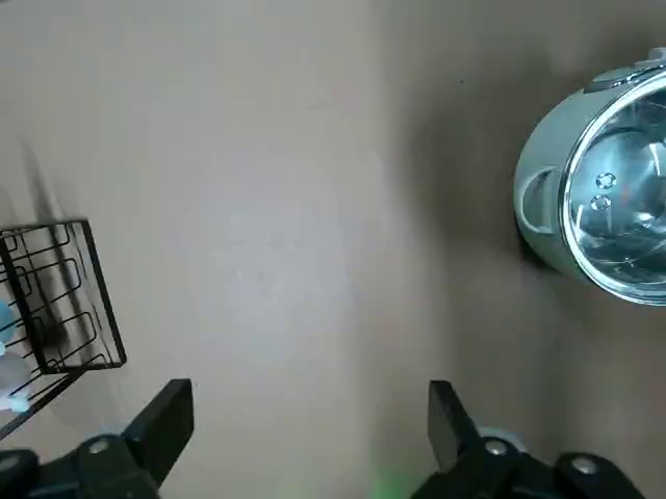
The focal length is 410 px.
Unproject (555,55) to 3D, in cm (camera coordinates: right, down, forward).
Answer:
(27.3, -24.8, 49.6)

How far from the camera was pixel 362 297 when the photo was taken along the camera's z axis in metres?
0.58

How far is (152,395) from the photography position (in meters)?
0.64

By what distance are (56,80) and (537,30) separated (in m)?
0.62

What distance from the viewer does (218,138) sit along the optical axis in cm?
53.7

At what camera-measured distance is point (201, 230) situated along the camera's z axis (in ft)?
1.86

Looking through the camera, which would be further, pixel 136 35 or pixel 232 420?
pixel 232 420

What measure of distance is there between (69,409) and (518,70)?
0.83 meters

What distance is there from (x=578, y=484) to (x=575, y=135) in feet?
1.37

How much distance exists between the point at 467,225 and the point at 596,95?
204mm

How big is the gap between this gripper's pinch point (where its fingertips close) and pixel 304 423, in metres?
0.53

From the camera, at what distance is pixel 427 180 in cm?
53.9

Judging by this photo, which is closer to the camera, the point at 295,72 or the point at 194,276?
the point at 295,72

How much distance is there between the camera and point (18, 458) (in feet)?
0.30

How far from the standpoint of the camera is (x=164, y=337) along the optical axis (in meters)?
0.61

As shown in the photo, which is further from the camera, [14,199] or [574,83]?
[14,199]

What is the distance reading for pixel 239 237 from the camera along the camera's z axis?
1.863 feet

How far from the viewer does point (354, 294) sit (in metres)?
0.58

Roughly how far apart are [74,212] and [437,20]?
552 mm

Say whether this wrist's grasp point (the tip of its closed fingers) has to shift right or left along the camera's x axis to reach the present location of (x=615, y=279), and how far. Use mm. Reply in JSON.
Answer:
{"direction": "right", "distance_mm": 312}

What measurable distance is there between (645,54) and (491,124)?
19.6 centimetres

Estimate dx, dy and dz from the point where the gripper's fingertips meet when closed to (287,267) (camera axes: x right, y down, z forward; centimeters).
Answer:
(-5.9, -3.3, 42.0)

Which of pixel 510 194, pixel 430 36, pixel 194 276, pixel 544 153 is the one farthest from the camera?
pixel 194 276

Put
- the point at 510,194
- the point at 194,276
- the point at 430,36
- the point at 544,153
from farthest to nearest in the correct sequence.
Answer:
the point at 194,276
the point at 510,194
the point at 430,36
the point at 544,153

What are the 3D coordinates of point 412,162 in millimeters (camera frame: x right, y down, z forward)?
(103, -123, 534)

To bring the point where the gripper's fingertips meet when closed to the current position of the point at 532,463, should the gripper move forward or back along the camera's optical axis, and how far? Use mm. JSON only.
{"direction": "back", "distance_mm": 58}

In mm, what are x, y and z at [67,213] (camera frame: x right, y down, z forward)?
(-381, -59, 570)
